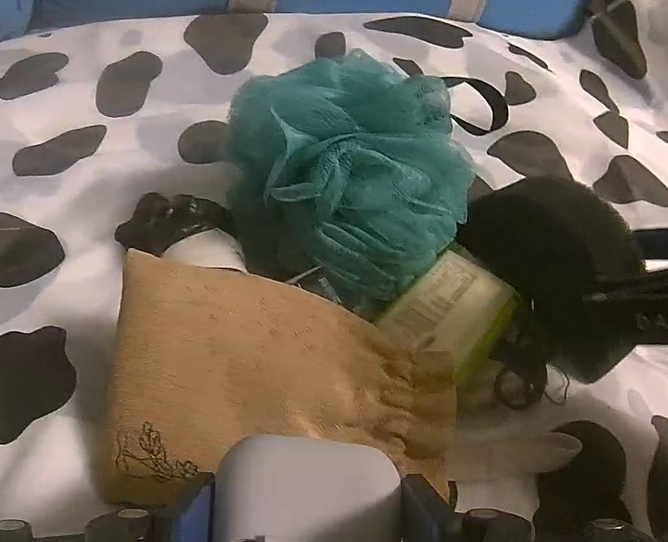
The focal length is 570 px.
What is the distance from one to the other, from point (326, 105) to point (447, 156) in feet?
0.182

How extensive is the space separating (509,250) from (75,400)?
22.9cm

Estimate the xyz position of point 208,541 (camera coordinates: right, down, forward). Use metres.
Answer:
(-0.029, 0.062, 0.119)

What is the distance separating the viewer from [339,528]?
12.1 centimetres

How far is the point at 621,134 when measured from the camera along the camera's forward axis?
46.6cm

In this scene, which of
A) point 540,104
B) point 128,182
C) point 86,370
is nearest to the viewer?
point 86,370

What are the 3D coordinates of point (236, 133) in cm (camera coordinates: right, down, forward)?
(-4.4, -6.4, 25.1)

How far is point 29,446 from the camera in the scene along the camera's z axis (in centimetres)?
19.7

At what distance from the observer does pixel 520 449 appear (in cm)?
24.0

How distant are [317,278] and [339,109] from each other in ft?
0.236

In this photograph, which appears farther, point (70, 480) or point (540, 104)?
point (540, 104)

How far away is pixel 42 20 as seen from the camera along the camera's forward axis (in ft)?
1.388

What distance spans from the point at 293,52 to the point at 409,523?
1.372 ft

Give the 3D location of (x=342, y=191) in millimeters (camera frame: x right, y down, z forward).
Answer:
(4, -33, 233)

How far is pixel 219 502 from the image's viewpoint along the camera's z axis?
0.126m

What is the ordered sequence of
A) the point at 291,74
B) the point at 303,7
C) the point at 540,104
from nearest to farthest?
the point at 291,74
the point at 540,104
the point at 303,7

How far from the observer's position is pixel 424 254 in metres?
0.261

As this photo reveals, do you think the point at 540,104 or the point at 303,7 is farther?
the point at 303,7

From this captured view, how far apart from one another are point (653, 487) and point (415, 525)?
0.196 meters

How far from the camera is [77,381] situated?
0.723ft

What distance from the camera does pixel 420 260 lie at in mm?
263

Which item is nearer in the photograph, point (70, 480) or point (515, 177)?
point (70, 480)

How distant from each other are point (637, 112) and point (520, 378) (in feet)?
1.383
